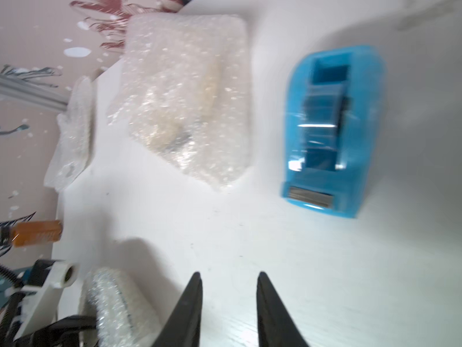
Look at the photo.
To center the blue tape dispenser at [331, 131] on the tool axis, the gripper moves 2.3 inches to the right and 2.2 inches up.
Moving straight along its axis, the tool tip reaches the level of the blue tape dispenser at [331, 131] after 2.0 inches.
